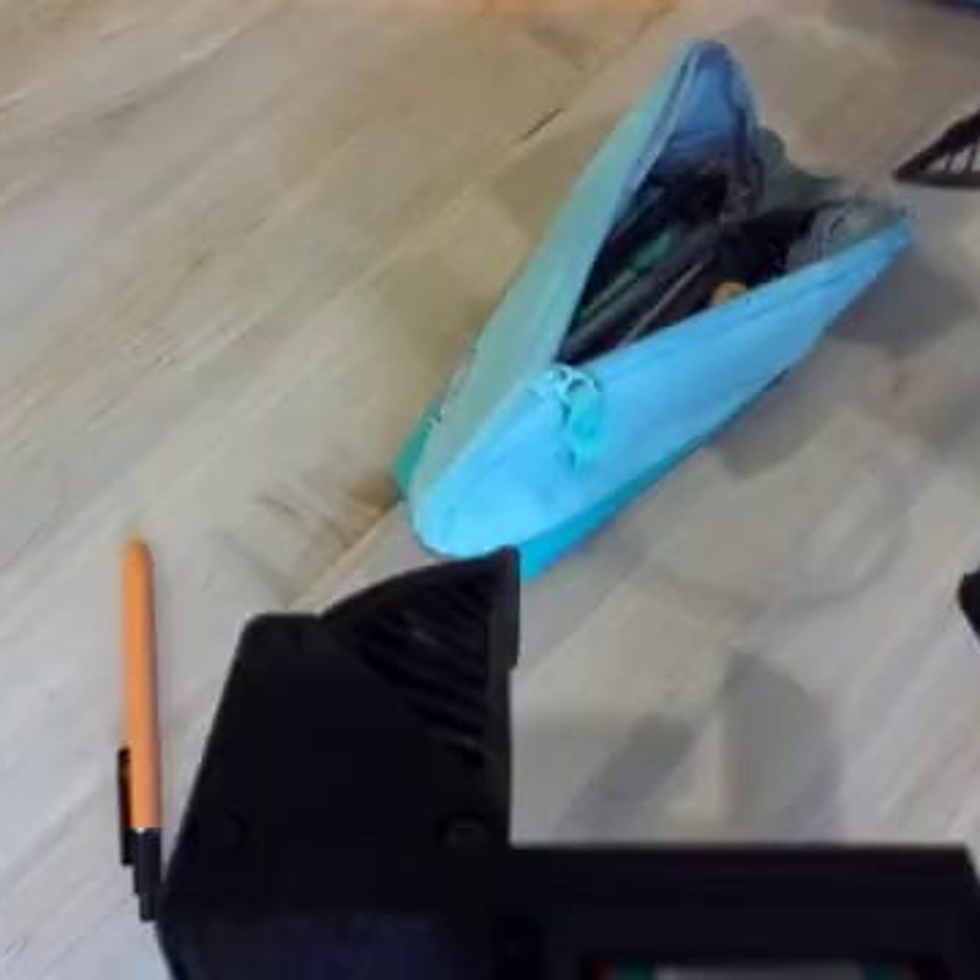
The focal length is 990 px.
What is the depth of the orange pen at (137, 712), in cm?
38.2
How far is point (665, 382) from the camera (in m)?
0.37
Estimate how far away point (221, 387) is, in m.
0.43
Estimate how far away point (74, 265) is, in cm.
44.7
